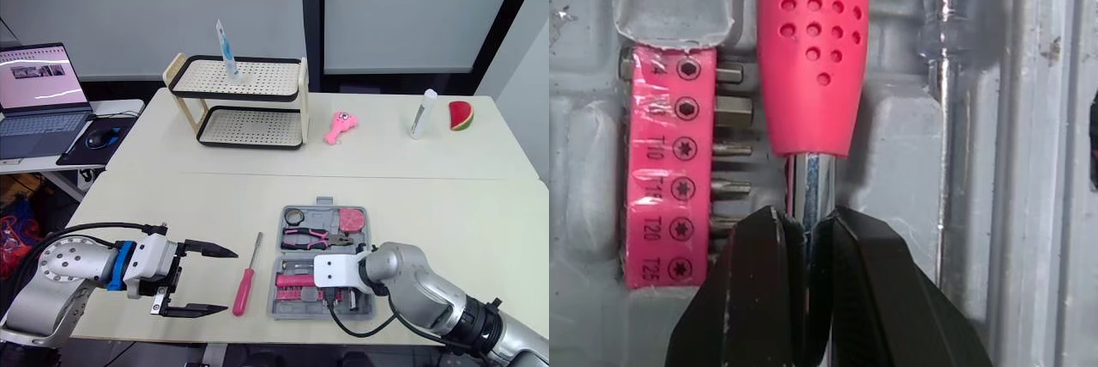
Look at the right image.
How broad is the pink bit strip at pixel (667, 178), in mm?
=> 16
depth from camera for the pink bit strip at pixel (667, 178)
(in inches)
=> 3.7
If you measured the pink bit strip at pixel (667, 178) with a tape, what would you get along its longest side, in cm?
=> 4.5
